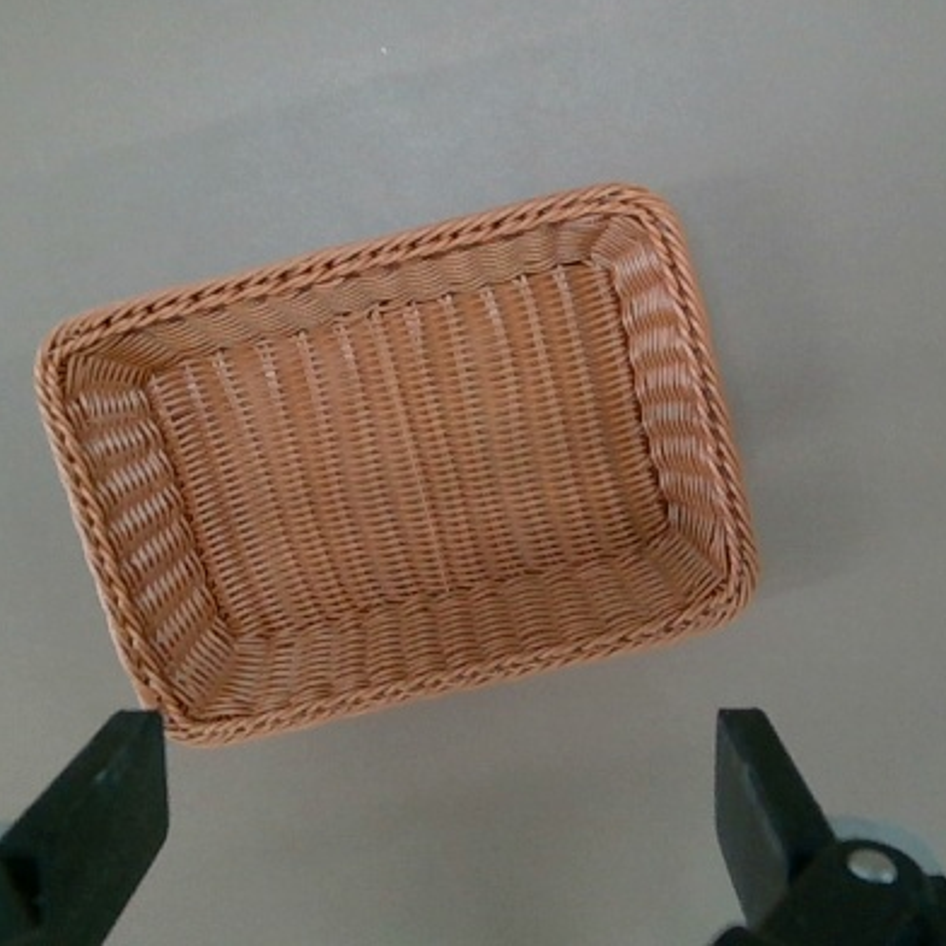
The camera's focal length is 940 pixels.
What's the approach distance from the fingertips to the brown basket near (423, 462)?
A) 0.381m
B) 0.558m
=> A
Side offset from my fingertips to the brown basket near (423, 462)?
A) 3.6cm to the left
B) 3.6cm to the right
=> A
